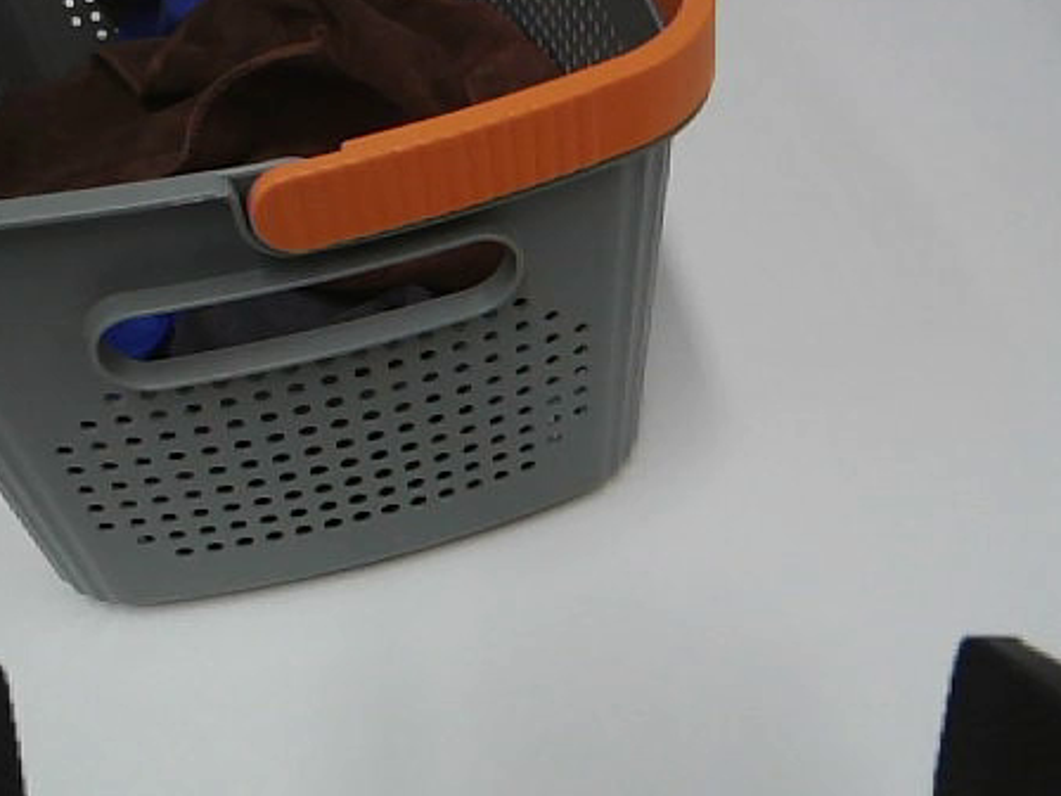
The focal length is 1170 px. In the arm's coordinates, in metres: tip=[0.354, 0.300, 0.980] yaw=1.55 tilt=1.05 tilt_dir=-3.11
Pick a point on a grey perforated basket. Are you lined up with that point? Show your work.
Grey perforated basket: pixel (339, 441)
Going straight down, the gripper lands: below the image
Offset right in the image ≈ -0.055 m
Offset up in the image ≈ 0.184 m
Image right, in the arm's axes = (cos(yaw), sin(yaw)) = (cos(1.55), sin(1.55)) = (0.021, 1.000)
Image up, in the arm's axes = (-sin(yaw), cos(yaw)) = (-1.000, 0.021)
Move = offset right × image right + offset up × image up = -0.055 × (0.021, 1.000) + 0.184 × (-1.000, 0.021) = (-0.185, -0.051) m
Target = tip + move = (0.354, 0.300) + (-0.185, -0.051) = (0.169, 0.249) m
Distance to move = √((-0.185)² + (-0.051)²) = 0.192 m
Lined up (within 0.02 m)? 0.192 ≥ 0.02, so no
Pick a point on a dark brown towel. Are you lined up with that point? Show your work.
Dark brown towel: pixel (278, 55)
Going straight down, the gripper lands: below the image
Offset right in the image ≈ -0.084 m
Offset up in the image ≈ 0.345 m
Image right, in the arm's axes = (cos(yaw), sin(yaw)) = (cos(1.55), sin(1.55)) = (0.021, 1.000)
Image up, in the arm's axes = (-sin(yaw), cos(yaw)) = (-1.000, 0.021)
Move = offset right × image right + offset up × image up = -0.084 × (0.021, 1.000) + 0.345 × (-1.000, 0.021) = (-0.347, -0.077) m
Target = tip + move = (0.354, 0.300) + (-0.347, -0.077) = (0.007, 0.223) m
Distance to move = √((-0.347)² + (-0.077)²) = 0.355 m
Lined up (within 0.02 m)? 0.355 ≥ 0.02, so no
